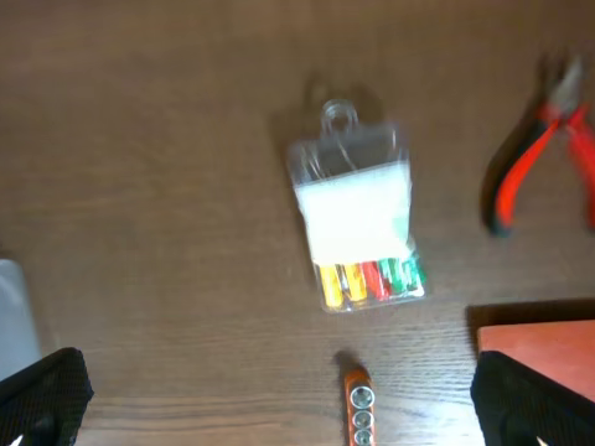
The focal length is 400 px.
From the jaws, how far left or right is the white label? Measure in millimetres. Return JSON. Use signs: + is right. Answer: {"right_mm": 43}
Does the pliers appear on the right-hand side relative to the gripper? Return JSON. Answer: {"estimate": true}
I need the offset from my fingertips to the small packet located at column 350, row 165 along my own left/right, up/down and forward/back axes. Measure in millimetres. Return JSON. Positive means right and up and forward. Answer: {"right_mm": 42, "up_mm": 4, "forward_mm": 154}
